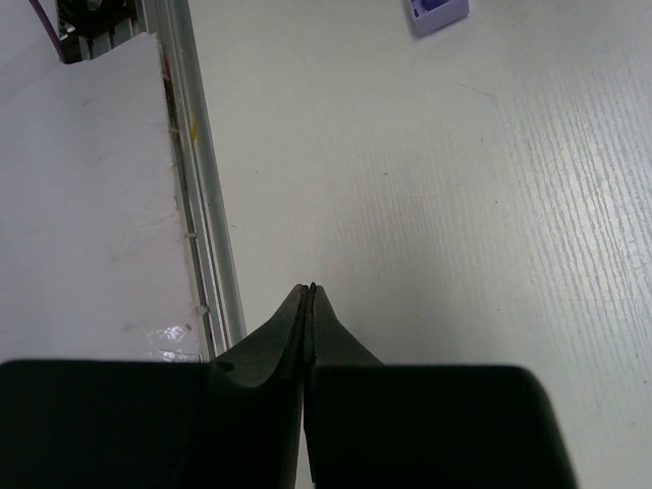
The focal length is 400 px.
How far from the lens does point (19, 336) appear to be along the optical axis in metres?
0.429

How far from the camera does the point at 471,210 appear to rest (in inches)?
9.68

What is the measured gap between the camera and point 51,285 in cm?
40.6

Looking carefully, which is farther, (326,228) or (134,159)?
(134,159)

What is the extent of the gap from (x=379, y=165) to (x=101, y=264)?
0.917ft

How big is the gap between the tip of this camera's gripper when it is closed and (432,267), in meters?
0.129

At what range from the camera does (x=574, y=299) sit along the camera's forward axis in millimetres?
223

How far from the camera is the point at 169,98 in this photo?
0.347m

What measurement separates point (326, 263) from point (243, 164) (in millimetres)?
104

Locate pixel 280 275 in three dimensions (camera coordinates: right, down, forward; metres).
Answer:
(-0.034, 0.019, 0.300)

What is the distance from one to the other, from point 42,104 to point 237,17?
25.1 cm

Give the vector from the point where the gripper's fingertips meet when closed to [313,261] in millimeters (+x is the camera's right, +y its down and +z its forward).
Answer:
(-3, -9, 140)

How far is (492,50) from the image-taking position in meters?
0.241

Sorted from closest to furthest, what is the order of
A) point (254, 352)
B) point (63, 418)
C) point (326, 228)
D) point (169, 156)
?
point (63, 418), point (254, 352), point (326, 228), point (169, 156)

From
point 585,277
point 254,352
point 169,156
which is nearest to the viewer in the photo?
point 254,352

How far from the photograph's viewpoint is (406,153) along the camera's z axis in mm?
262

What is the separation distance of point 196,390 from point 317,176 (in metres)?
0.263

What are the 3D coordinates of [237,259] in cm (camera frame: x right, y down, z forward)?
(-7.0, 0.7, 31.5)

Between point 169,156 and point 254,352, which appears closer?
point 254,352

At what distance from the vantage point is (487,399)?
0.105 feet

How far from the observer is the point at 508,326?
237 mm

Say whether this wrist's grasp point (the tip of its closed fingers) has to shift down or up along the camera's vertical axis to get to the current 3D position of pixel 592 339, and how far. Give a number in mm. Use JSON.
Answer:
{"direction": "down", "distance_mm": 33}

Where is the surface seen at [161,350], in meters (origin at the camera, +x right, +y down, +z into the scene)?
(-0.143, 0.087, 0.344)

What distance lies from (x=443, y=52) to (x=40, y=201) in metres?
0.416

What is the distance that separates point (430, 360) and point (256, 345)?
192mm

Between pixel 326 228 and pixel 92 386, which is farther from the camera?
pixel 326 228

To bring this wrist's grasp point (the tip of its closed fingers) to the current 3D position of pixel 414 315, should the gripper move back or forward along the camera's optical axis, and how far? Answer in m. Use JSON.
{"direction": "forward", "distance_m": 0.110}
